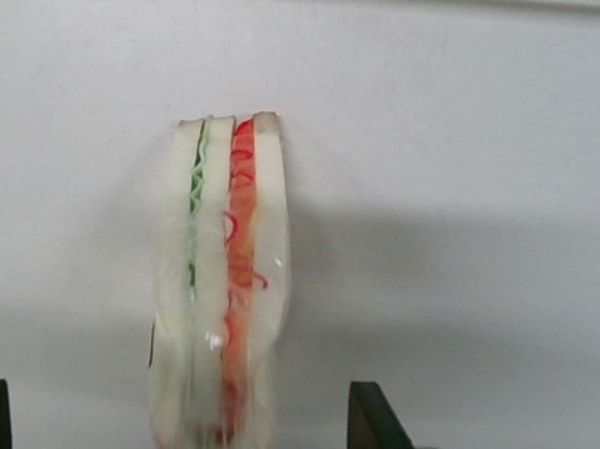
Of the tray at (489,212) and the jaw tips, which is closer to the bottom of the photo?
The jaw tips.

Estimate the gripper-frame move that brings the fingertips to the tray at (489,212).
5.3 in right; 1.2 in up; 4.2 in forward.

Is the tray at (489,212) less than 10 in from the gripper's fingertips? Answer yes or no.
Yes.

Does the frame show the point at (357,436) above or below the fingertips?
Below.

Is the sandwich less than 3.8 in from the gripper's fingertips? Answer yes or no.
Yes.

